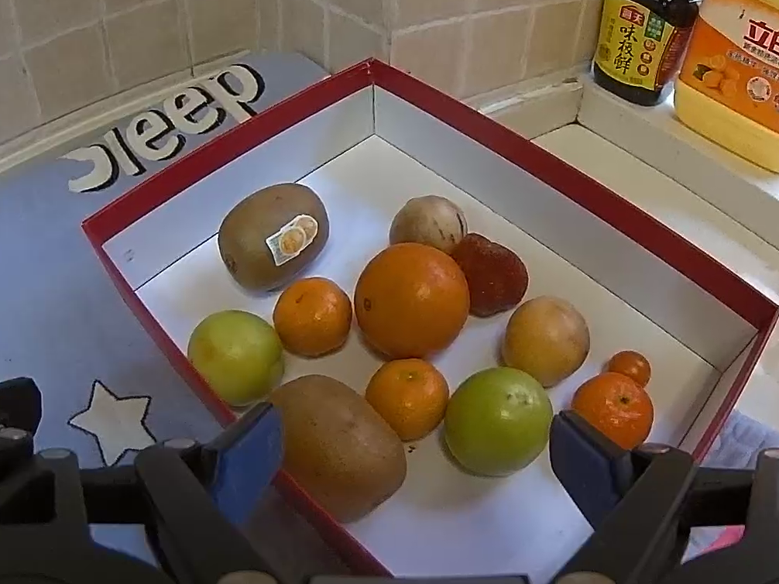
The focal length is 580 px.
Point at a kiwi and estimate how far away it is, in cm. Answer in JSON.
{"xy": [338, 445], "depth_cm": 22.0}
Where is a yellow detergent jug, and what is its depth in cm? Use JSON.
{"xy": [773, 39], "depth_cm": 39.3}
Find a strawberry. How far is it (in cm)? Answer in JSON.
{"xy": [492, 273], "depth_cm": 30.1}
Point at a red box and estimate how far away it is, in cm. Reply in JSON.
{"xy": [580, 179], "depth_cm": 31.0}
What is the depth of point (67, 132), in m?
0.419
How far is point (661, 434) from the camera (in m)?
0.281
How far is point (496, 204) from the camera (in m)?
0.373
